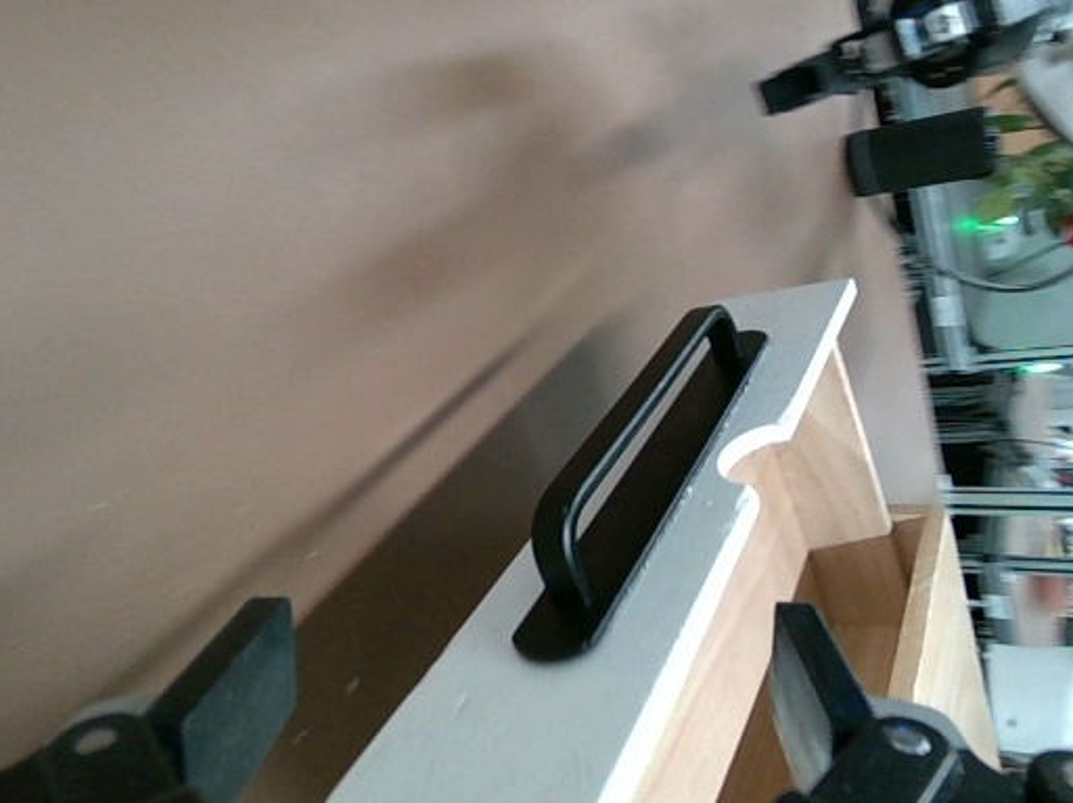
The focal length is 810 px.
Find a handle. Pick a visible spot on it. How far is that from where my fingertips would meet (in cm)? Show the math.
Where the fingertips would meet: pixel (537, 616), depth ≈ 16.4 cm
Handle: pixel (578, 599), depth ≈ 22.1 cm
Ahead = object depth - fingertip depth = 22.1 - 16.4 = 5.7 cm
Right of the fingertips ≈ 0.8 cm
Down from the fingertips ≈ 1.7 cm
Distance = sqrt(ahead^2 + right^2 + down^2) = sqrt(5.7^2 + 0.8^2 + 1.7^2) = 6.0 cm
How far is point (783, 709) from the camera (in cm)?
13.8
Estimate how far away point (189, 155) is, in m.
0.318
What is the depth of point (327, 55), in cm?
38.1
